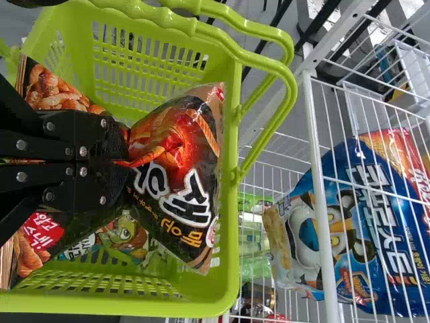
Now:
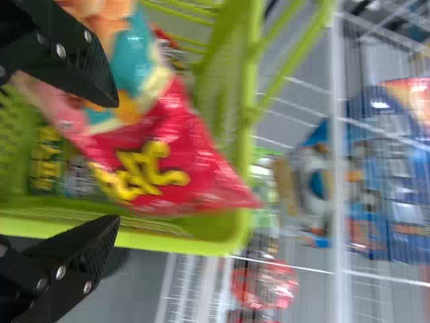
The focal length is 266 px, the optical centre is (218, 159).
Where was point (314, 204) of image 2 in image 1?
[307, 256]
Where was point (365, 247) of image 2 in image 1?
[364, 299]
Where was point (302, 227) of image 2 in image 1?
[296, 280]
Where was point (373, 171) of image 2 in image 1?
[361, 220]
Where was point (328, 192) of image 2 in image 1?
[319, 243]
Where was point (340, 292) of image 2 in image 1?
out of view
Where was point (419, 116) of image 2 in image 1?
[400, 166]
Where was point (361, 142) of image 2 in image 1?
[347, 192]
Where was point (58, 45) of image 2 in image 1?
moved
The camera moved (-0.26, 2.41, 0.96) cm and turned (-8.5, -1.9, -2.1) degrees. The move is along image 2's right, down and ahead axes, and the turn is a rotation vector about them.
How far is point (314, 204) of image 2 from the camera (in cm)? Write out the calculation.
Same point in image 1: (307, 256)
Lens distortion: small
Without the rotation = (307, 256) rotated by (8.5, 1.9, 2.1) degrees = (310, 217)
Parallax in y = 217 - 204 = 13 px
Pixels from centre = 217 - 159 = 58 px
Depth = (focal length * move down - pixels from centre * move ahead) / parallax = (266 * 2.41 - 58 * 0.96) / 13 = (641.06 - 55.68) / 13 = 585.38 / 13 = 45.0 cm
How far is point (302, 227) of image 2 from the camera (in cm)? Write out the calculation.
Same point in image 1: (296, 280)
Lens distortion: small
Without the rotation = (296, 280) rotated by (8.5, 1.9, 2.1) degrees = (298, 239)
Parallax in y = 239 - 227 = 12 px
Pixels from centre = 239 - 159 = 80 px
Depth = (focal length * move down - pixels from centre * move ahead) / parallax = (266 * 2.41 - 80 * 0.96) / 12 = (641.06 - 76.8) / 12 = 564.26 / 12 = 47.0 cm
